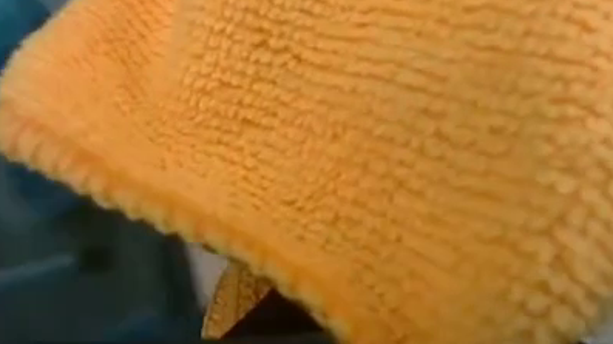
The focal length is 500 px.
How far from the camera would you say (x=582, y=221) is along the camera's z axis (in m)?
0.06

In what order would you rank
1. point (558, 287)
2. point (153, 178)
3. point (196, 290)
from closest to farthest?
point (558, 287) → point (153, 178) → point (196, 290)

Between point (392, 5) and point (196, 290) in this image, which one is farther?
point (196, 290)

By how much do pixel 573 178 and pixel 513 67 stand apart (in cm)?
1.7

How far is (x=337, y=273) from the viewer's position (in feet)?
0.23

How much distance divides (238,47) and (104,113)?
2.7 cm

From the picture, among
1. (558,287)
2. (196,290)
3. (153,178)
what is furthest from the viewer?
(196,290)

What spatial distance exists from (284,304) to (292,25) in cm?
4.2

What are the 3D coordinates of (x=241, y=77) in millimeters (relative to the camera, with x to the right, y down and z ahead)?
(-10, -15, 81)

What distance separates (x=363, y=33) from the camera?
0.07m

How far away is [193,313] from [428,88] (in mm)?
214

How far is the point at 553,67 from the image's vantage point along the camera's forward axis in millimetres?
64

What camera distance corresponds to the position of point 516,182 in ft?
0.21

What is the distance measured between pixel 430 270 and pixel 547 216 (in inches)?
0.65

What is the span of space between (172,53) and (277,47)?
0.78 inches

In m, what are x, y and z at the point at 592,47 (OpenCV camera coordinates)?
(0.037, -0.016, 0.063)

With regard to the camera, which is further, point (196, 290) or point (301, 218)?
point (196, 290)

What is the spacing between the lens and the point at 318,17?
7.7 centimetres

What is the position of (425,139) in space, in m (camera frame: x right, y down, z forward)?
(0.017, -0.005, 0.070)

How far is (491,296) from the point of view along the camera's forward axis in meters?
0.06

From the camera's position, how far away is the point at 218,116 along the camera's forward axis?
0.269 ft

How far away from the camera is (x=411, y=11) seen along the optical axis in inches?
2.82

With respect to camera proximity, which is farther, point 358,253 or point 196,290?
point 196,290
